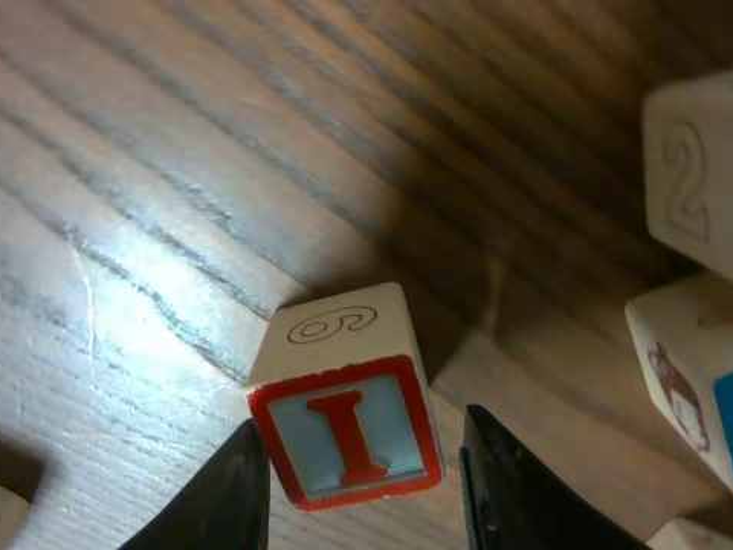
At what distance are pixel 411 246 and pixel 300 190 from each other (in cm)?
2.6

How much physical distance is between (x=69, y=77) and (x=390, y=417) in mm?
88

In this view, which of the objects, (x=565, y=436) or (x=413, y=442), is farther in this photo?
(x=565, y=436)

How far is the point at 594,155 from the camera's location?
99 mm

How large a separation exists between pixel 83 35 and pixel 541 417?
0.128 metres

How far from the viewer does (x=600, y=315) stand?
11.2cm

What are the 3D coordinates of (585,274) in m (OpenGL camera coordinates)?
(0.047, 0.000, -0.108)

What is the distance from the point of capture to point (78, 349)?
0.115 metres

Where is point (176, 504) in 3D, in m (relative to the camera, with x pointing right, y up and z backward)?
(-0.025, -0.030, -0.064)

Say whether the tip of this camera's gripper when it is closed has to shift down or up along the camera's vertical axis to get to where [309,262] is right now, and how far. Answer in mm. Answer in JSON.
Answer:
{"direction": "up", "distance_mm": 37}

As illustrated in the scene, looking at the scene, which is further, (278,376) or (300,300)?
(300,300)

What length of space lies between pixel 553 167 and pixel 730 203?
0.104 ft

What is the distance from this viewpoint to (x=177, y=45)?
0.091m

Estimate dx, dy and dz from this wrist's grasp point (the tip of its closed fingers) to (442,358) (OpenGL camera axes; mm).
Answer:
(21, 15, -21)

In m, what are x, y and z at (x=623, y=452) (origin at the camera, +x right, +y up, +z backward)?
(0.064, -0.044, -0.125)

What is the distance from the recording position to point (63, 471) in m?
0.129

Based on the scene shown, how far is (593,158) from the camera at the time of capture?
9.9cm

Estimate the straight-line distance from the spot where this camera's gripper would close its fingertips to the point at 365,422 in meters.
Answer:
0.013

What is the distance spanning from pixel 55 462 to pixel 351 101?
0.119 m

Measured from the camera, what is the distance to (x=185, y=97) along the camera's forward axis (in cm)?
9.5

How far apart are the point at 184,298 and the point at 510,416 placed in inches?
3.24

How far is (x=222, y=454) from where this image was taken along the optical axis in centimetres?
7.6

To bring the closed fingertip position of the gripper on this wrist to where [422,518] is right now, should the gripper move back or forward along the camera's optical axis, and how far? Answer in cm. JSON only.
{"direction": "forward", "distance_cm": 3.9}

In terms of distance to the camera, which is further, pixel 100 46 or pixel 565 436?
pixel 565 436

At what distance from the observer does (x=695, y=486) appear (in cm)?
12.9
